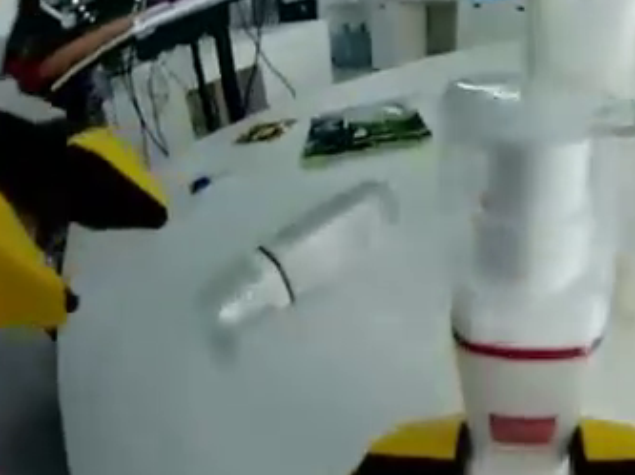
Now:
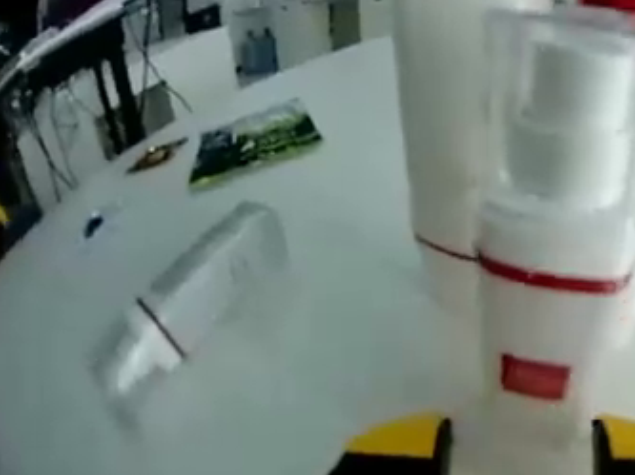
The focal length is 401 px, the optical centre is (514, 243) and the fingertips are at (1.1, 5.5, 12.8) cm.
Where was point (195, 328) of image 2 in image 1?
[309, 277]
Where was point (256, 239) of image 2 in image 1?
[377, 211]
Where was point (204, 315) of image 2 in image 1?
[321, 268]
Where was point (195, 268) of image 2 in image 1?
[317, 227]
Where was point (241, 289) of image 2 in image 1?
[355, 250]
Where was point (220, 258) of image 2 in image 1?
[341, 223]
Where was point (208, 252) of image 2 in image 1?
[329, 217]
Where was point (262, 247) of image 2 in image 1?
[381, 218]
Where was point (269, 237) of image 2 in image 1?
[388, 211]
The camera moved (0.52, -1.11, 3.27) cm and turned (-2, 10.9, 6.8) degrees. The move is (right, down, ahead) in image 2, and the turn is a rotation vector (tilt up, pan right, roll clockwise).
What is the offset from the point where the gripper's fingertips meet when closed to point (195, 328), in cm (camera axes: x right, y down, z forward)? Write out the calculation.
In image 1: (309, 277)
Lens distortion: too large to triangulate
Estimated depth ≈ 13.2 cm
Right of the camera ≈ -14.1 cm
Down from the camera ≈ 3.8 cm
Offset = (right, down, depth) - fingertips = (-14.1, 3.8, 13.2) - (1.1, 5.5, 12.8) = (-15.2, -1.7, 0.4) cm
If I closed now, would that point be between the fingertips? no
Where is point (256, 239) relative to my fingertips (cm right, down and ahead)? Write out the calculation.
In image 1: (377, 211)
Lens distortion: too large to triangulate
Estimated depth ≈ 16.4 cm
Right of the camera ≈ -12.4 cm
Down from the camera ≈ -0.2 cm
Offset = (right, down, depth) - fingertips = (-12.4, -0.2, 16.4) - (1.1, 5.5, 12.8) = (-13.5, -5.7, 3.6) cm
If I closed now, would that point be between the fingertips? no
